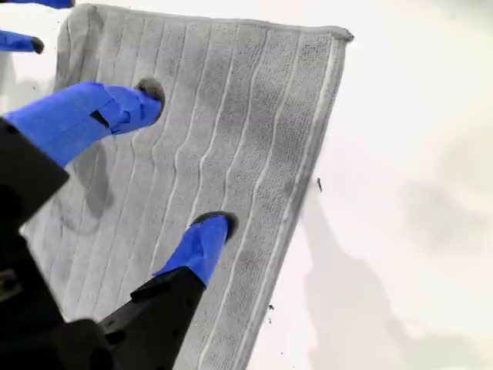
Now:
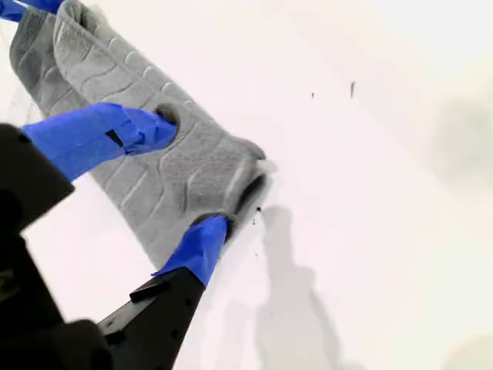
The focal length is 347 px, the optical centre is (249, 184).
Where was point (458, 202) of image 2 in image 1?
[441, 273]
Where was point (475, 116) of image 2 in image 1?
[432, 193]
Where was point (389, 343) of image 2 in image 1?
out of view
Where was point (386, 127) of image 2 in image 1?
[357, 213]
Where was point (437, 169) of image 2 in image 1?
[414, 246]
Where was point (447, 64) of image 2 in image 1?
[393, 150]
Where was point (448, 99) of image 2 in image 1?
[404, 180]
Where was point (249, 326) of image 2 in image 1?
out of view
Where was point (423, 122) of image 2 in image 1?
[388, 204]
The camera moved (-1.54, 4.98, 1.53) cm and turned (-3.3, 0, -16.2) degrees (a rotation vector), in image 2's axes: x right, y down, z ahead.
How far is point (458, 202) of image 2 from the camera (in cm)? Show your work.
Same point in image 1: (441, 273)
Lens distortion: small
Corrected for the turn = (441, 273) rotated by (3.3, 0, 16.2) degrees = (409, 301)
Parallax in y = 301 - 202 = 99 px
Pixels from centre = 301 - 184 = 117 px
Depth = (focal length * move down - pixels from centre * move ahead) / parallax = (347 * 4.98 - 117 * 1.53) / 99 = (1728.06 - 179.01) / 99 = 1549.05 / 99 = 15.6 cm
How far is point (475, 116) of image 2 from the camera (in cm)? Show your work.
Same point in image 1: (432, 193)
Lens distortion: small
Corrected for the turn = (432, 193) rotated by (3.3, 0, 16.2) degrees = (424, 224)
Parallax in y = 224 - 116 = 108 px
Pixels from centre = 224 - 184 = 40 px
Depth = (focal length * move down - pixels from centre * move ahead) / parallax = (347 * 4.98 - 40 * 1.53) / 108 = (1728.06 - 61.2) / 108 = 1666.86 / 108 = 15.4 cm
